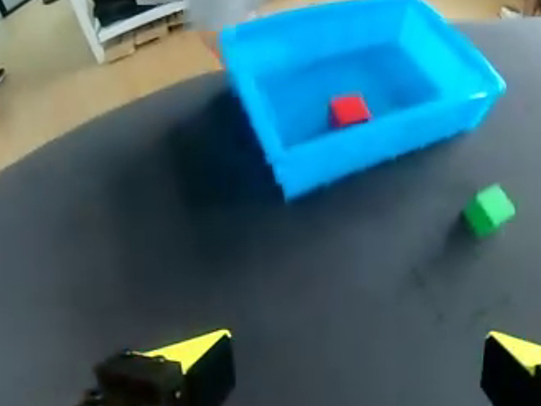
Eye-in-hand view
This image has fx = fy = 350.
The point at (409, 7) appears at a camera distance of 0.329 m.
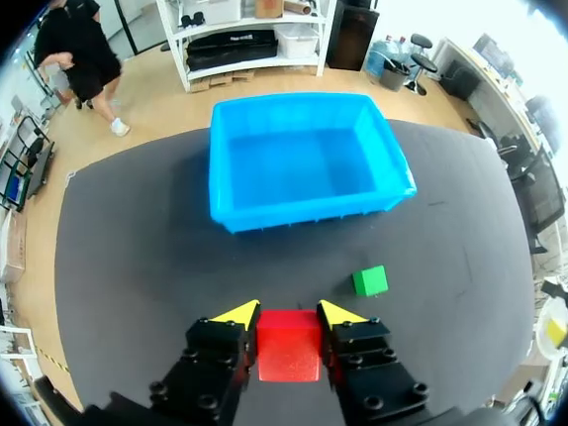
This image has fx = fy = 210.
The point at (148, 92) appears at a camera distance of 1.398 m.
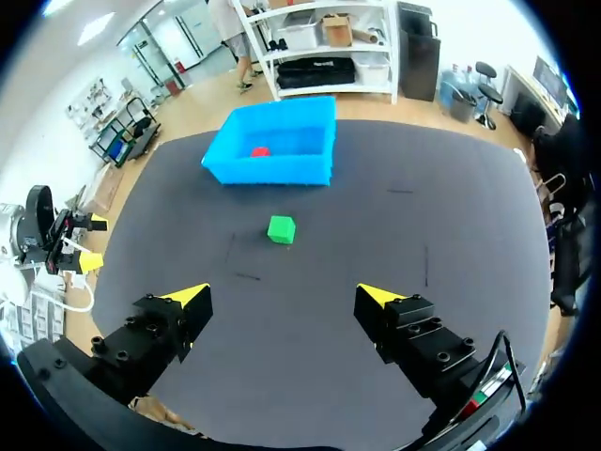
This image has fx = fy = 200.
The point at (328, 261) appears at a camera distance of 0.266 m.
